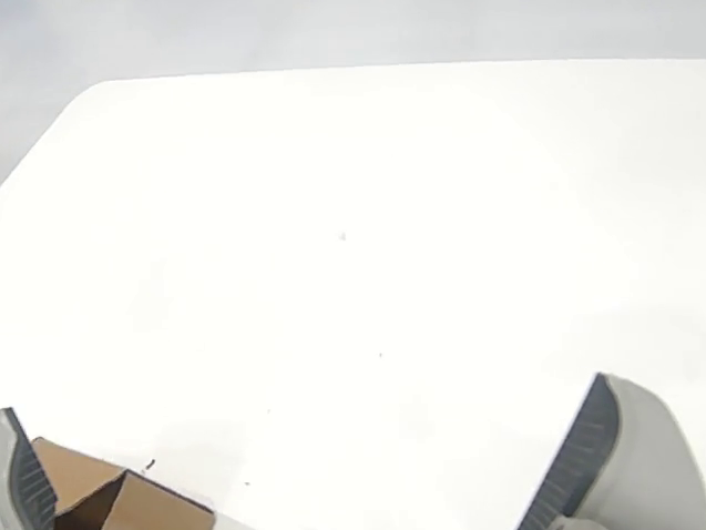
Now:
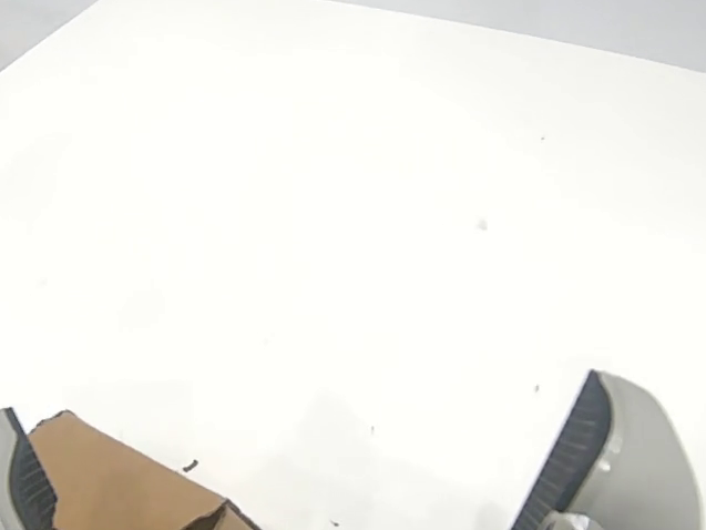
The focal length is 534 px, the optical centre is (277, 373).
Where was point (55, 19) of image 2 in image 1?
[52, 111]
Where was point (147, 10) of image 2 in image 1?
[94, 116]
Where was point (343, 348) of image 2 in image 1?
[243, 358]
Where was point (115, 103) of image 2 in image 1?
[77, 201]
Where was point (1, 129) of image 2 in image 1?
out of view
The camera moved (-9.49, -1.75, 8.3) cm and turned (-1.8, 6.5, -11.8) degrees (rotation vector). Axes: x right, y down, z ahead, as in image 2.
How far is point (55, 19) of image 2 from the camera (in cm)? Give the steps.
In image 1: (52, 111)
Lens distortion: too large to triangulate
Depth by eye ~ 222.2 cm
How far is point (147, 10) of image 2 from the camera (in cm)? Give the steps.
In image 1: (94, 116)
Lens distortion: too large to triangulate
Depth by eye ~ 53.3 cm
